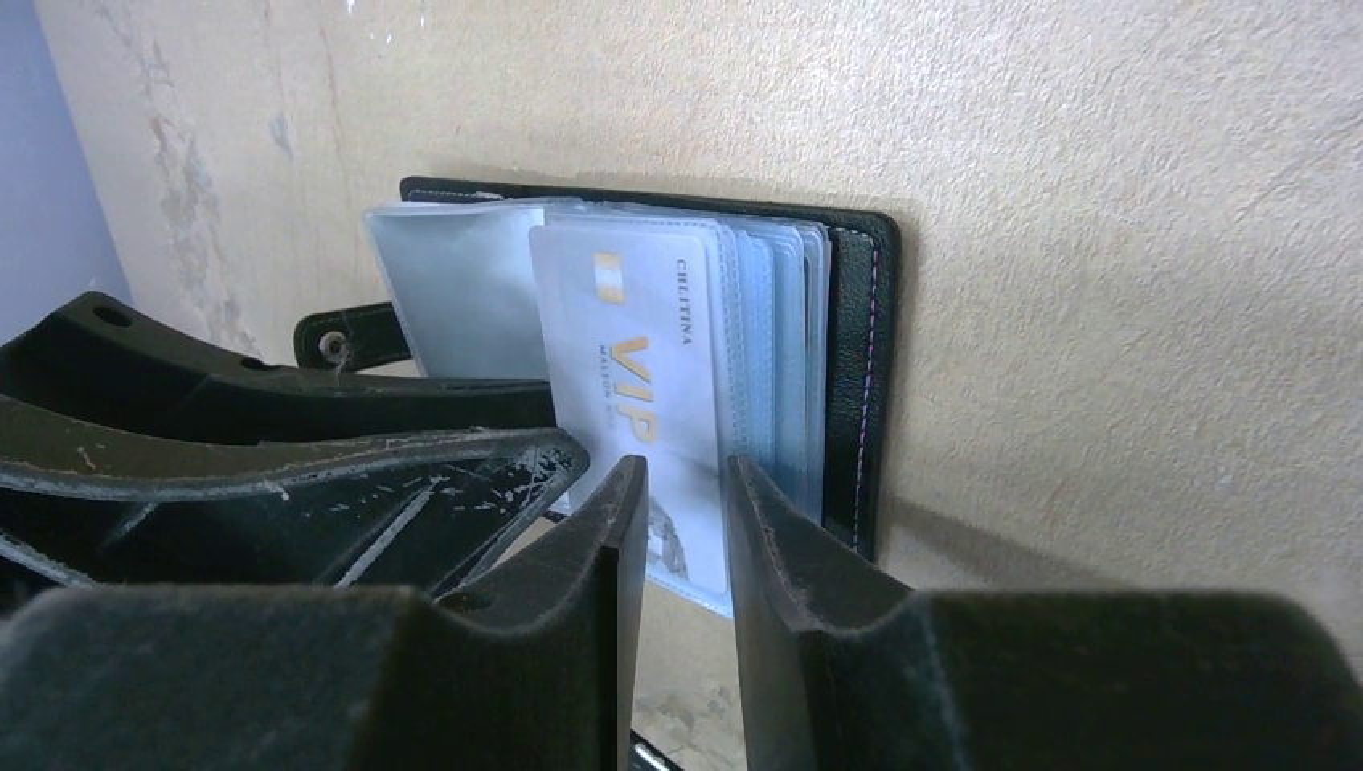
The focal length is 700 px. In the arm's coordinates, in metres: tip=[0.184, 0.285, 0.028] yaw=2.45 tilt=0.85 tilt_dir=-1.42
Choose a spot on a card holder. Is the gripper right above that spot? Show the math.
Card holder: pixel (863, 232)
Spot straight below the gripper: (696, 463)
Error right in the image ≈ 0.028 m
Error up in the image ≈ 0.051 m
Image right, in the arm's axes = (cos(yaw), sin(yaw)) = (cos(2.45), sin(2.45)) = (-0.770, 0.638)
Image up, in the arm's axes = (-sin(yaw), cos(yaw)) = (-0.638, -0.770)
Move = error right * image right + error up * image up = 0.028 * (-0.770, 0.638) + 0.051 * (-0.638, -0.770) = (-0.054, -0.021) m
Target = tip + move = (0.184, 0.285) + (-0.054, -0.021) = (0.130, 0.264) m
Distance to move = sqrt((-0.054)^2 + (-0.021)^2) = 0.058 m
Lined up (within 0.02 m)? 0.058 >= 0.02, so no
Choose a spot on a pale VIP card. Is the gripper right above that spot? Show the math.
Pale VIP card: pixel (622, 288)
Spot straight below the gripper: (696, 463)
Error right in the image ≈ -0.017 m
Error up in the image ≈ 0.036 m
Image right, in the arm's axes = (cos(yaw), sin(yaw)) = (cos(2.45), sin(2.45)) = (-0.770, 0.638)
Image up, in the arm's axes = (-sin(yaw), cos(yaw)) = (-0.638, -0.770)
Move = error right * image right + error up * image up = -0.017 * (-0.770, 0.638) + 0.036 * (-0.638, -0.770) = (-0.010, -0.039) m
Target = tip + move = (0.184, 0.285) + (-0.010, -0.039) = (0.174, 0.246) m
Distance to move = sqrt((-0.010)^2 + (-0.039)^2) = 0.040 m
Lined up (within 0.02 m)? 0.040 >= 0.02, so no
